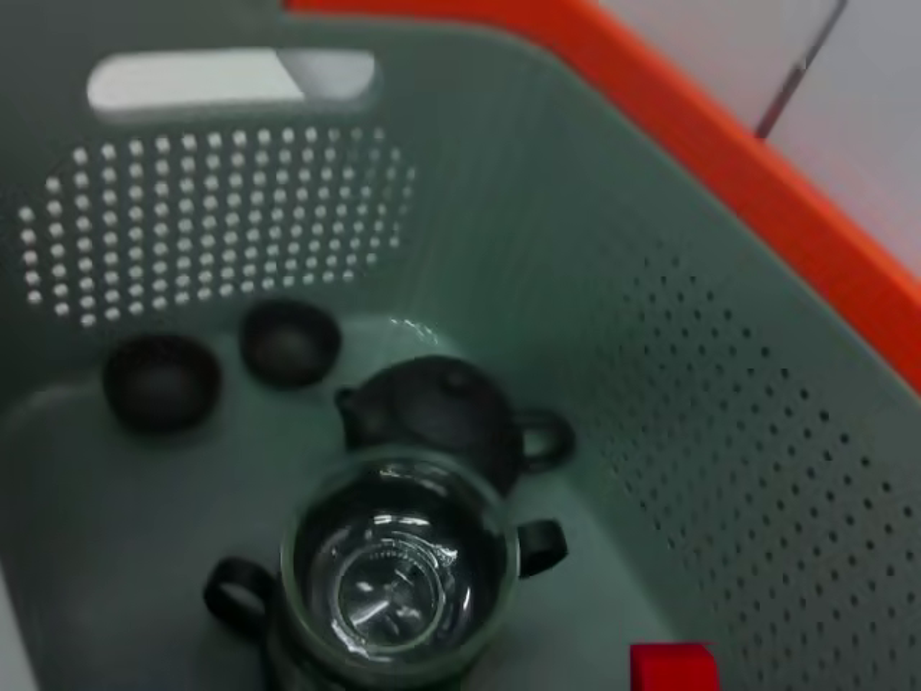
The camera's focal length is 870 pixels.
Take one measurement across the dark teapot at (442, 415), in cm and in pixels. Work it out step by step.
Actual size ≈ 10.9 cm
Endpoints: (356, 389), (568, 453)
Size in the image = √((568 - 356)² + (453 - 389)²) = 221 px
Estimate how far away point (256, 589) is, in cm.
31.4
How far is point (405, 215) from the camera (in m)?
0.42
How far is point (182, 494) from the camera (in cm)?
37.4
